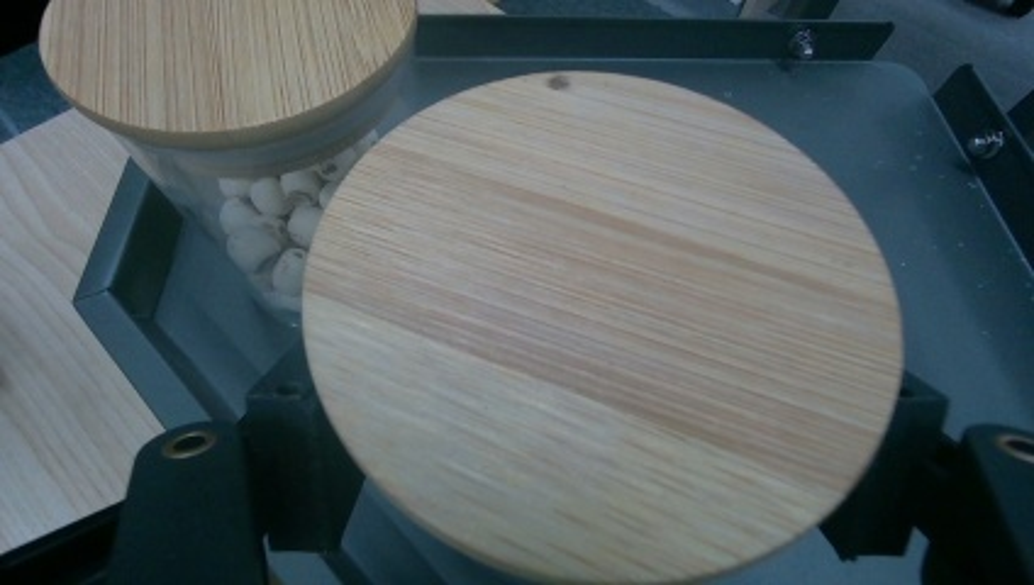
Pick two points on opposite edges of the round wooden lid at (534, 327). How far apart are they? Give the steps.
Physical size ≈ 7.5 cm
Edges: (306, 327), (898, 327)
Apparent size = 898 − 306 = 592 px
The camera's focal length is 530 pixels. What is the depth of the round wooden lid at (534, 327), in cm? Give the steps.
Depth = focal length × physical size ÷ apparent size = 530 × 7.5 ÷ 592 = 6.7 cm
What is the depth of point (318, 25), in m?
0.10
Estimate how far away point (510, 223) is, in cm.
7.4
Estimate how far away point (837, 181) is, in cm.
19.9
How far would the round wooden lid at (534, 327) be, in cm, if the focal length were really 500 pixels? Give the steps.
Depth = focal length × physical size ÷ apparent size = 500 × 7.5 ÷ 592 = 6.3 cm
